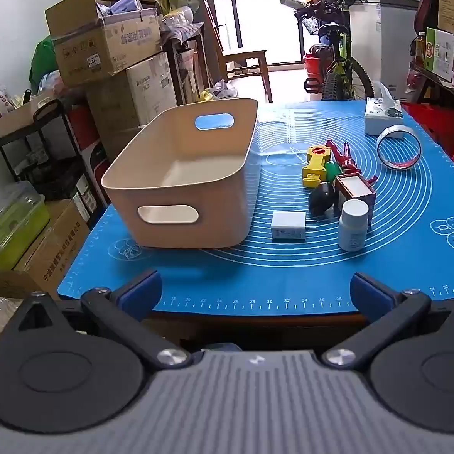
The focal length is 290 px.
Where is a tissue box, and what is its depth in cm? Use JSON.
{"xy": [384, 117], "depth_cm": 56.4}
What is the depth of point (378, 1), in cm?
121.1
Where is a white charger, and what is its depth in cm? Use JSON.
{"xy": [288, 225], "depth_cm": 37.5}
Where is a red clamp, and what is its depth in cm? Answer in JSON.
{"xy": [346, 157], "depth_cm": 47.2}
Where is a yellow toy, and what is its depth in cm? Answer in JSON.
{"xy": [316, 162], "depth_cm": 49.1}
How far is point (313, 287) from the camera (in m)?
0.32
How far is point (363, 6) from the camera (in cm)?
143.6
